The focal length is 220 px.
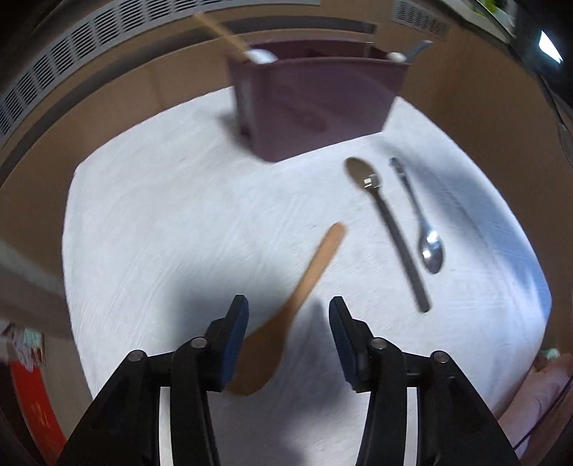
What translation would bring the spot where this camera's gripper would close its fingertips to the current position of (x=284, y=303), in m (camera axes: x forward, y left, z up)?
(0.030, 0.002, -0.011)

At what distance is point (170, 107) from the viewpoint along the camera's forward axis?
10.65 inches

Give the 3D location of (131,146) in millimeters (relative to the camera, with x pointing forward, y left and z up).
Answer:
(249, 235, 145)

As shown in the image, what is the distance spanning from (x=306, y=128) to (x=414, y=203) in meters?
0.137

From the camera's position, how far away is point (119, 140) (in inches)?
10.25

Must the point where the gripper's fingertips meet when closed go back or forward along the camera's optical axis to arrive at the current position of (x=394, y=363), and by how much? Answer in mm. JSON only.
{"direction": "back", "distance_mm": 67}

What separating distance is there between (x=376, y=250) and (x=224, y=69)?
1.122 ft

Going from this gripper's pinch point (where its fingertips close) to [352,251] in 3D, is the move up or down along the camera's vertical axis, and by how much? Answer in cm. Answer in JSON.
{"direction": "up", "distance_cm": 2.7}

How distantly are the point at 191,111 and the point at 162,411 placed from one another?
386 mm

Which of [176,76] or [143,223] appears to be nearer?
[143,223]

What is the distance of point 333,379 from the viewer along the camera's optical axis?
136 millimetres

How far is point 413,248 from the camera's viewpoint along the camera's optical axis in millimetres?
184

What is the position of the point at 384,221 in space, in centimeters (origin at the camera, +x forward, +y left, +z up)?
(19.6, -9.3, 2.0)

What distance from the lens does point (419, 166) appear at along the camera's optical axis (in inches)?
9.27

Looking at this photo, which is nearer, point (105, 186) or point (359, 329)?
point (359, 329)

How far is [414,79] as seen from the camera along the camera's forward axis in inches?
16.90

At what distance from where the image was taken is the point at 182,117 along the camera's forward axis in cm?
27.6

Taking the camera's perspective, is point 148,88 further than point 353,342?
Yes

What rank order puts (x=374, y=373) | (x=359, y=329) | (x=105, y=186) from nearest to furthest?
1. (x=374, y=373)
2. (x=359, y=329)
3. (x=105, y=186)

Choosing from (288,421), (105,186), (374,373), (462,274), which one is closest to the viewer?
(374,373)

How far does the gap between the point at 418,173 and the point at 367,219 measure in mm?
114

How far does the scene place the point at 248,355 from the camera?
14.2 centimetres

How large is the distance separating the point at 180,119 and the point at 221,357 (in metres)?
0.339

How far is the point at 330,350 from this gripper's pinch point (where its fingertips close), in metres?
0.057

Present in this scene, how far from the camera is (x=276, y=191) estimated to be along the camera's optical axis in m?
0.208

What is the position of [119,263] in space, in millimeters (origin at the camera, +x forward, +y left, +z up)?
(170, 164, -21)

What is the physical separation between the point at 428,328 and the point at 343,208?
13.7 cm
